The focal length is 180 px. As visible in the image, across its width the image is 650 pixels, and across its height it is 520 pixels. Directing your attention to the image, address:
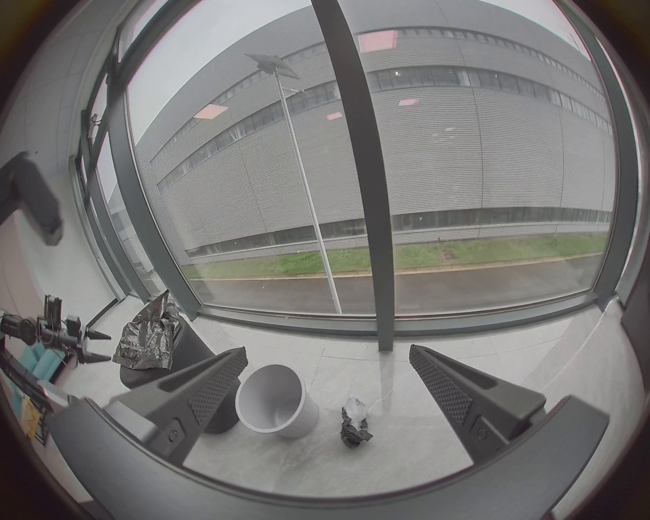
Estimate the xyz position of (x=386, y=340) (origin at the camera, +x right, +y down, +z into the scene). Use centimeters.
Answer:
(25.2, 32.7, 66.4)

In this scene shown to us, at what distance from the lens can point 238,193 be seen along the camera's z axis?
0.692 m

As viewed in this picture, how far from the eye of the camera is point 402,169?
1.637 ft

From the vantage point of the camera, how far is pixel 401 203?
1.828 feet

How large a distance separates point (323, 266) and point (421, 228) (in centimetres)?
43.4

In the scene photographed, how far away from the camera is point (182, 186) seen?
0.745 meters

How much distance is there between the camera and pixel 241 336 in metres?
0.969

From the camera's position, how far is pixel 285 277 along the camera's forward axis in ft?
2.831

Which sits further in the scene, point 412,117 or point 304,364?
point 304,364

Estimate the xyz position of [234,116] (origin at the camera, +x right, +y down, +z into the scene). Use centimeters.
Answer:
(-35.5, -56.6, 52.0)

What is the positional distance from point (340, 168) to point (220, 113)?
569mm

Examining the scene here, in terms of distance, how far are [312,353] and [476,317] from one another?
31.41 inches

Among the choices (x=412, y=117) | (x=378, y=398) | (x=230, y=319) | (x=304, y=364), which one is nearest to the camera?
(x=412, y=117)

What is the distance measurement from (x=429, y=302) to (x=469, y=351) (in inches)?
11.08

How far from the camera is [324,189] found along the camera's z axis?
0.597m

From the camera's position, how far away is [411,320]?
0.750 m

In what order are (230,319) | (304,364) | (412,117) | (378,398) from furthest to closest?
(230,319) → (304,364) → (378,398) → (412,117)

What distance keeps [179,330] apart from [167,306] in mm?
116

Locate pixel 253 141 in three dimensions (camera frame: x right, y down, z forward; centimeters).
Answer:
(-27.7, -45.8, 56.7)

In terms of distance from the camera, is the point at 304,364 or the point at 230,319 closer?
the point at 304,364

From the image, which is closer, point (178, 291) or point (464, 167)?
point (464, 167)

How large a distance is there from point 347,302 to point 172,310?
0.737 metres

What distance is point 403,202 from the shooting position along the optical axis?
1.821 ft
